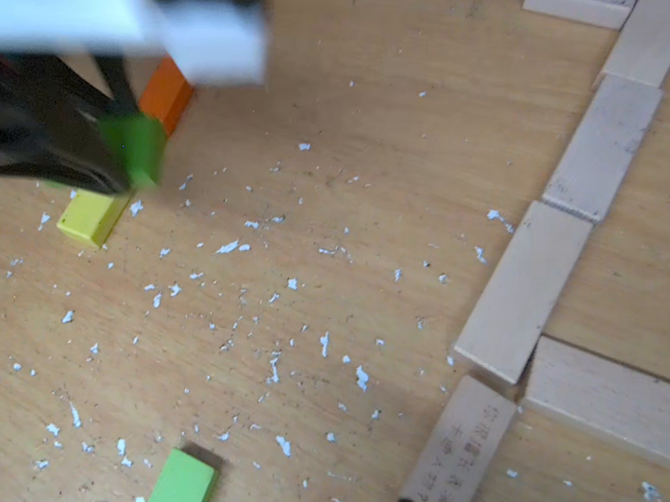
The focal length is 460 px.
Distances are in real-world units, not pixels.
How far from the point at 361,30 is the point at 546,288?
0.699 feet

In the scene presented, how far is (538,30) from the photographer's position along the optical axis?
0.342 meters

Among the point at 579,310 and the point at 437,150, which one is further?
the point at 437,150

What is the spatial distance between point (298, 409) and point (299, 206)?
0.372 ft

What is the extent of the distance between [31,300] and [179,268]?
0.323ft

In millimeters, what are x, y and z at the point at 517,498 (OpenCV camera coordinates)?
(76, 101, 217)

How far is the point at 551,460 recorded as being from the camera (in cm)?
22.4

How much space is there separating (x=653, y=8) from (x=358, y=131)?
0.186 m

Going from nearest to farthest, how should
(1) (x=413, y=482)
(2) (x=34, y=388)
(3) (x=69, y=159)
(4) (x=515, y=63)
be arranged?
1. (3) (x=69, y=159)
2. (1) (x=413, y=482)
3. (2) (x=34, y=388)
4. (4) (x=515, y=63)

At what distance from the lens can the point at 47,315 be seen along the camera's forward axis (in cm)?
25.2

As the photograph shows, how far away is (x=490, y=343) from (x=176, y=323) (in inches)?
6.37

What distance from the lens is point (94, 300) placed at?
0.256 meters

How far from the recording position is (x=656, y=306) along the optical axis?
0.840ft

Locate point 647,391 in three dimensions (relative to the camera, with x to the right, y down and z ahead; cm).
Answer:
(12.8, 5.7, 22.5)

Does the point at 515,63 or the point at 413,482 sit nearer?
the point at 413,482

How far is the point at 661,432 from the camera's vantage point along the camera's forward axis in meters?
0.218

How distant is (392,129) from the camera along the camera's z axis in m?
0.308

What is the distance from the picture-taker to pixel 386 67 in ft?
1.090

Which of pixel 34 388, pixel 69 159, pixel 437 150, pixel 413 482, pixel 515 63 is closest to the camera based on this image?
pixel 69 159

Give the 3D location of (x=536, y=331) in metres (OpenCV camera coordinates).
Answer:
(0.090, 0.035, 0.236)

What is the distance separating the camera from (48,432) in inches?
8.72

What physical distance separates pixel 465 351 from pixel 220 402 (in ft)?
0.402
